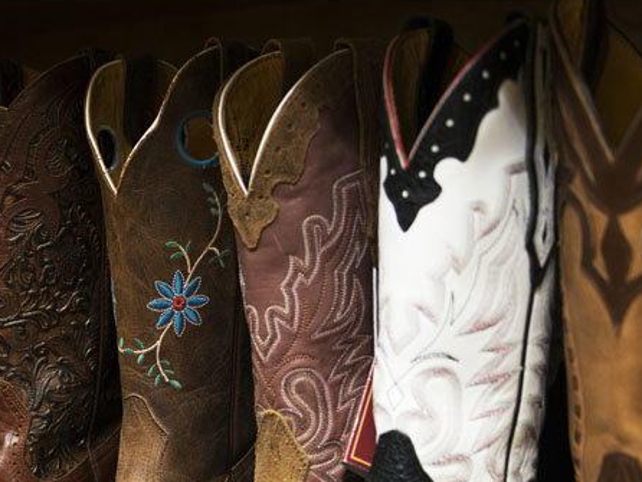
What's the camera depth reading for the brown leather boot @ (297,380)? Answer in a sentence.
The camera sees the brown leather boot @ (297,380) at a depth of 757 millimetres.
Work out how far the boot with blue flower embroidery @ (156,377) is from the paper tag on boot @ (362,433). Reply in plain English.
Straight-line distance, the boot with blue flower embroidery @ (156,377) to the paper tag on boot @ (362,433): 131 millimetres.
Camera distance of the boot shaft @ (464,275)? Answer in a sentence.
Along the camera's viewing axis, the boot shaft @ (464,275) is 678 millimetres out.
